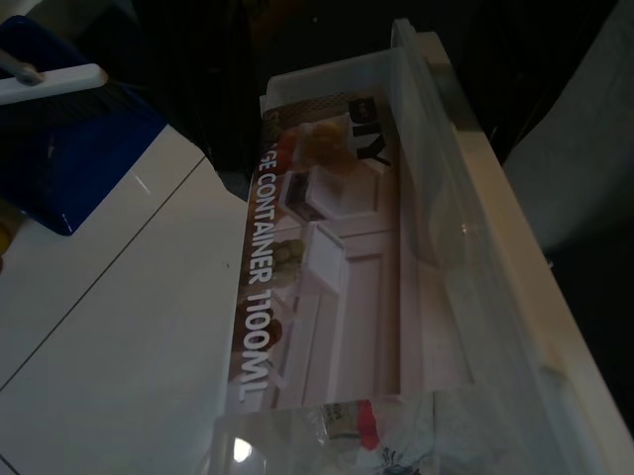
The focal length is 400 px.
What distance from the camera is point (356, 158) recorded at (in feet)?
0.322

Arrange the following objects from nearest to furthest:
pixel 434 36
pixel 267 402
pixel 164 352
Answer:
pixel 267 402, pixel 434 36, pixel 164 352

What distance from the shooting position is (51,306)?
434 millimetres

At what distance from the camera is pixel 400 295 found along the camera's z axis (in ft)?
0.266

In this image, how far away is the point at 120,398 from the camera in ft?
1.353

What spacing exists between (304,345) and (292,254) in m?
0.019

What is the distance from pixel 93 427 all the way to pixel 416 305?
1.514 feet

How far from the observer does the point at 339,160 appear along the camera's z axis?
0.098m

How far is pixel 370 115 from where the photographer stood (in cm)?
10.7

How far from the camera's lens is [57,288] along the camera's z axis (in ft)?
1.419

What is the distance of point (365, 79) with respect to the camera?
120 millimetres

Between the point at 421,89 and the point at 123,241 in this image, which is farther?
the point at 123,241

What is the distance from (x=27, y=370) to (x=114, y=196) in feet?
0.698

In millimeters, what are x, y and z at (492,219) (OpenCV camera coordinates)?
(29, -2, 66)

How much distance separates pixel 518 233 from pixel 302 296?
0.134ft

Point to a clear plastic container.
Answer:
(347,278)

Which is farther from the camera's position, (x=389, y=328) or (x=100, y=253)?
(x=100, y=253)

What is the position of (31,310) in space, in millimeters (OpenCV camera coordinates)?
(-313, 84, 437)
